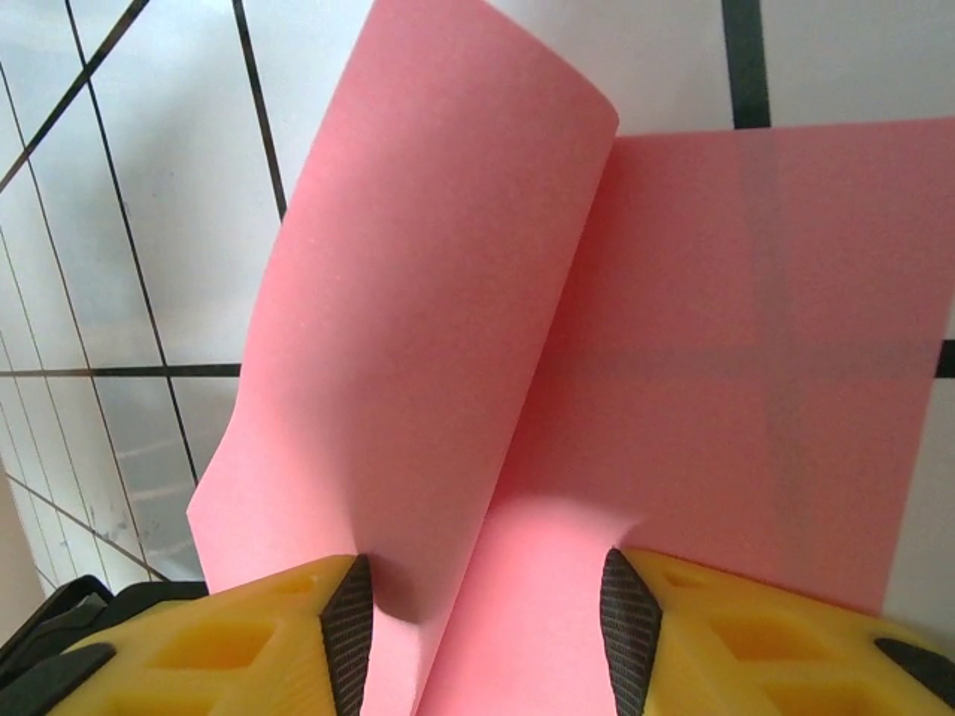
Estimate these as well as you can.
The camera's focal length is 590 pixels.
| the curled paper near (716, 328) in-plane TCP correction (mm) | right 28; up 44 |
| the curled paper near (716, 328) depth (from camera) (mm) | 73 |
